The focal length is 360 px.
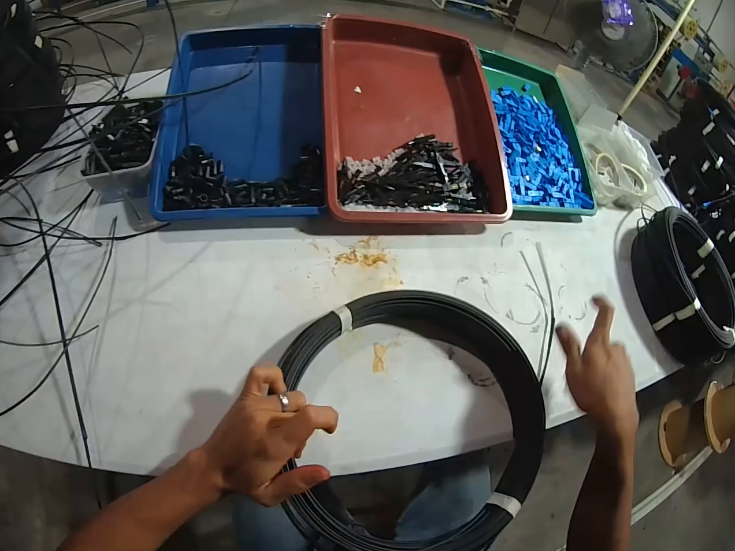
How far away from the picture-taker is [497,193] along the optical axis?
19.08 inches

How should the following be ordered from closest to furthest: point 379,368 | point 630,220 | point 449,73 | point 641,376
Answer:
point 379,368
point 641,376
point 449,73
point 630,220

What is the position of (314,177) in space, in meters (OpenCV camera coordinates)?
(-0.069, -0.130, 0.458)

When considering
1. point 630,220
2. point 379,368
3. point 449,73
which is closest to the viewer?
point 379,368

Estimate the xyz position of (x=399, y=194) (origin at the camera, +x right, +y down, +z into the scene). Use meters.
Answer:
(0.044, -0.110, 0.476)

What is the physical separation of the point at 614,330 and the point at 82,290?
755mm

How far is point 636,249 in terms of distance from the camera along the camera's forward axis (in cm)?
52.6

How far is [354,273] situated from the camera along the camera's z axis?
1.393 ft

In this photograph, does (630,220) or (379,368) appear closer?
(379,368)

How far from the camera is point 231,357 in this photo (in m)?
0.344

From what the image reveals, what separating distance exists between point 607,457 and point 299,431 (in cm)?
29.2

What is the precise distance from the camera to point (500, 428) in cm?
36.1

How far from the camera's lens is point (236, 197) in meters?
0.424

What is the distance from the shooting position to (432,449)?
1.110 ft

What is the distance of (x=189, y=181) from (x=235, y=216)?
0.087 meters

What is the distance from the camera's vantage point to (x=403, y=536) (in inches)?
17.45

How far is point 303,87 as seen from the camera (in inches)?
18.49

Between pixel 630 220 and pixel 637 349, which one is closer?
pixel 637 349

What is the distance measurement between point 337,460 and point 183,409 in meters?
0.162

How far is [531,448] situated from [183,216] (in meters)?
0.487

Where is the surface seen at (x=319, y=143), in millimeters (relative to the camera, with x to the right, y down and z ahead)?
(-65, -182, 464)

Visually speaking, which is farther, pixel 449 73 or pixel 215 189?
pixel 449 73

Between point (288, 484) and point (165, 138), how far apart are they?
1.410 feet
